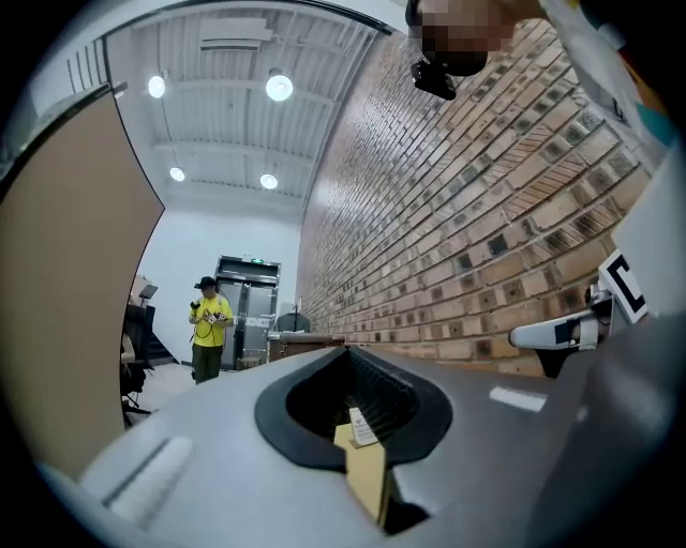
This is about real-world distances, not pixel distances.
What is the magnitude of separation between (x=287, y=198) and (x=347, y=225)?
528.9 cm

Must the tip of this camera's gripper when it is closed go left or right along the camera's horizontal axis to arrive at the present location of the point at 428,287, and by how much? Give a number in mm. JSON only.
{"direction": "right", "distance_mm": 280}

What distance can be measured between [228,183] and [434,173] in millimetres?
6545

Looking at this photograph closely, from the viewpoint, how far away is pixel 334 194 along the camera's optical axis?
72.81 inches

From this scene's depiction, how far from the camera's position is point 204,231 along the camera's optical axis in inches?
154.41

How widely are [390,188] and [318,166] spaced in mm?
4164

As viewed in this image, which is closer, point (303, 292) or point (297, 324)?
point (297, 324)

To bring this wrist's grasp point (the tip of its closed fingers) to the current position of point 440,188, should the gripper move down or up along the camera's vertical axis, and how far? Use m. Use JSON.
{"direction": "up", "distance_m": 0.352}

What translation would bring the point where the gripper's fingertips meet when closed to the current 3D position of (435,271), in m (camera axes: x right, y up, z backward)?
(0.297, 0.052, -0.389)

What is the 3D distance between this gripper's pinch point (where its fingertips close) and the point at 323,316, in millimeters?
1603

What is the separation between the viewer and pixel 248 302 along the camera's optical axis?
156.91 inches

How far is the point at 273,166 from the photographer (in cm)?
433.2

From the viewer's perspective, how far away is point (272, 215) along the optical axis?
5.083 meters

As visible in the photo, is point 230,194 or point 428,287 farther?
point 230,194

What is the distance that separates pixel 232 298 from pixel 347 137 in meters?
4.469

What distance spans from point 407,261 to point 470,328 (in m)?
0.343

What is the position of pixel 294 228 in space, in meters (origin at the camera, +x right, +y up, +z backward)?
(-1.708, 1.450, -5.261)

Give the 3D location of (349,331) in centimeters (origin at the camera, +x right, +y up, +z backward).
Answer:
(3.6, -39.8, -102.4)

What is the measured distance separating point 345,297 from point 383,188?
765 millimetres

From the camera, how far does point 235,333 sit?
3.563 metres

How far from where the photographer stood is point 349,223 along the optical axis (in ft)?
4.154

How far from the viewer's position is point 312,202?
150.30 inches

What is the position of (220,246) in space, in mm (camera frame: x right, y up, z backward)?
(-3650, 718, -4046)

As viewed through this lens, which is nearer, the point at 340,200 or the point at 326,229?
the point at 340,200

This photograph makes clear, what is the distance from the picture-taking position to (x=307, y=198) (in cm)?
523.9

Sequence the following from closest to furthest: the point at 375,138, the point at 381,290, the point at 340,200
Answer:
the point at 381,290 < the point at 375,138 < the point at 340,200

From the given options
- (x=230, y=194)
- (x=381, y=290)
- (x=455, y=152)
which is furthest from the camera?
(x=230, y=194)
